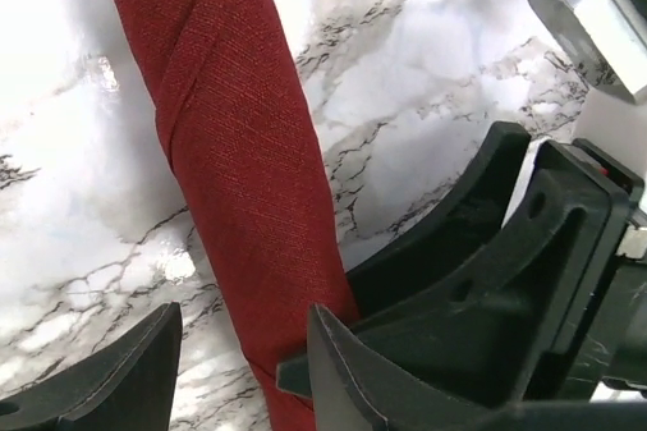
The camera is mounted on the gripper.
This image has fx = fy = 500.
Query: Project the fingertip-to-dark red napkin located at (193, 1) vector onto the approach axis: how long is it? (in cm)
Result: That'd be 7.3 centimetres.
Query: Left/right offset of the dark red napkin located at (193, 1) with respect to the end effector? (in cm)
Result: I'd say 1.5 centimetres left.
